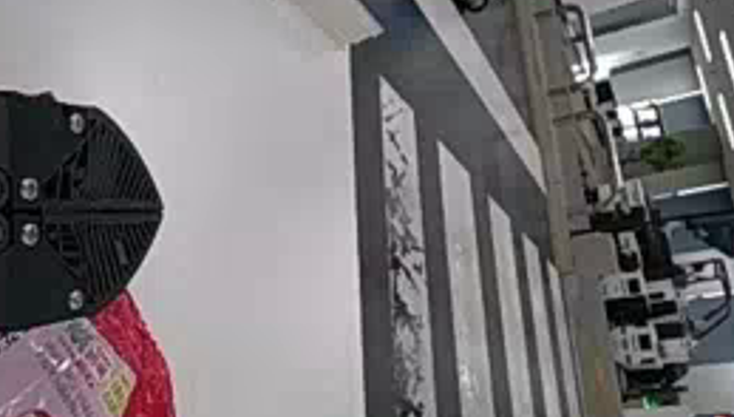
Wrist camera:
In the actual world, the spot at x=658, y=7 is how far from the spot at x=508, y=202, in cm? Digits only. 1053.3
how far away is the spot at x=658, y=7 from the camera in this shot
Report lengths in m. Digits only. 13.101
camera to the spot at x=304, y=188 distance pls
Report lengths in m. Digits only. 0.514
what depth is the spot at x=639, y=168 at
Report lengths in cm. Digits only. 1411.4
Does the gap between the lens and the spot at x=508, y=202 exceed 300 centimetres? Yes.
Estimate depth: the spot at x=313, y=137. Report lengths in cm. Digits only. 54.3
